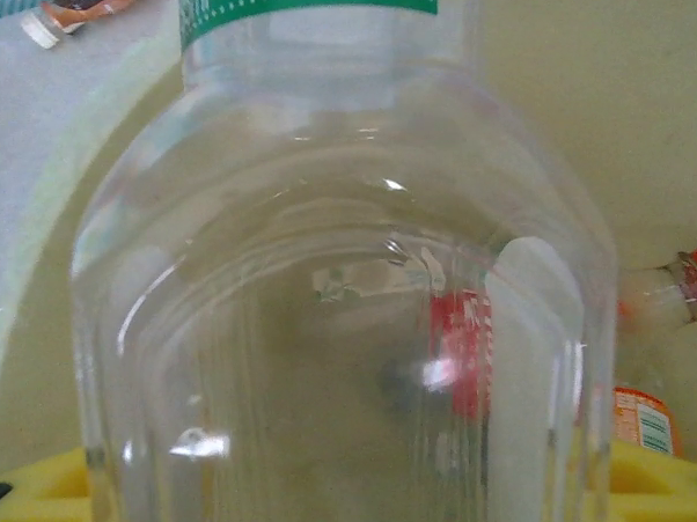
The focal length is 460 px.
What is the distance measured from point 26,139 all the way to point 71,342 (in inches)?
8.66

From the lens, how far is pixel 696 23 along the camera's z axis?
146mm

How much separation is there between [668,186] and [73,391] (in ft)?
1.433

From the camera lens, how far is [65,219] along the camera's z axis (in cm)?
42.7

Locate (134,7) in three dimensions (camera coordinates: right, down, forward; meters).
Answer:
(-0.239, -0.283, 0.502)

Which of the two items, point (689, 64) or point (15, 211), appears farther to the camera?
point (15, 211)

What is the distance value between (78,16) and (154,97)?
0.117m

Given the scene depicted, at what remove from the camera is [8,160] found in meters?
0.446

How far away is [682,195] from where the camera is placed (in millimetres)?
188

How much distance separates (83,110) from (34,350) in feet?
0.799

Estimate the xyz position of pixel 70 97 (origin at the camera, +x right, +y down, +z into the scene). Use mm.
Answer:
(-290, -170, 468)

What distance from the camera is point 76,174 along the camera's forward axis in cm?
44.1

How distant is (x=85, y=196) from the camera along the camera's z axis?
0.434 metres

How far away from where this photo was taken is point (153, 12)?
501 mm

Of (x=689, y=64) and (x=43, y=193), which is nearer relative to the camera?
(x=689, y=64)

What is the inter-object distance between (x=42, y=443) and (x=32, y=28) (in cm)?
40.6

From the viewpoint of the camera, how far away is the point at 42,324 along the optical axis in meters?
0.397

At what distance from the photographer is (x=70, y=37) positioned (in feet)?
1.609

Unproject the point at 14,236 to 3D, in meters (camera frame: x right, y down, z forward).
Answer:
(-0.314, -0.023, 0.422)

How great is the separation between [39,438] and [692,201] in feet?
1.533

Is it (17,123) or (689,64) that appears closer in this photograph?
(689,64)
